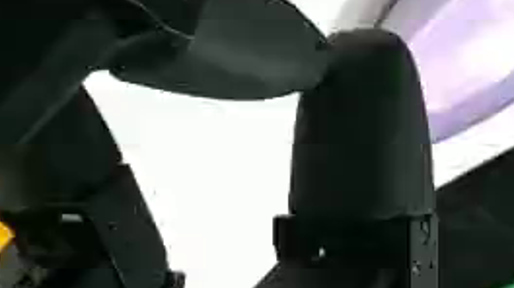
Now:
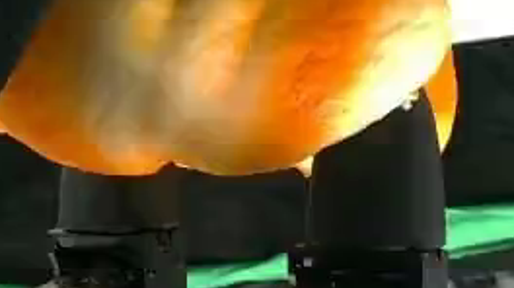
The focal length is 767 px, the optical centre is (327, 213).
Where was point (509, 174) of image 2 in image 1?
[471, 274]
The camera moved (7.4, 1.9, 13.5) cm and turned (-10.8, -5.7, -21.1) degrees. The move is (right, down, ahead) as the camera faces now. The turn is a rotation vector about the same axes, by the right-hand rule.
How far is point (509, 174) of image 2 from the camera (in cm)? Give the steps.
In image 1: (471, 274)
Lens distortion: small
With the camera's turn undone = (471, 274) rotated by (10.8, 5.7, 21.1) degrees = (544, 195)
Shift in x = 544 - 509 = 35 px
Pixels from centre = 544 - 327 = 217 px
Depth = (focal length · move right - pixels from centre · move ahead) / shift = (767 · 7.4 - 217 · 13.5) / 35 = (5675.8 - 2929.5) / 35 = 2746.3 / 35 = 78.5 cm
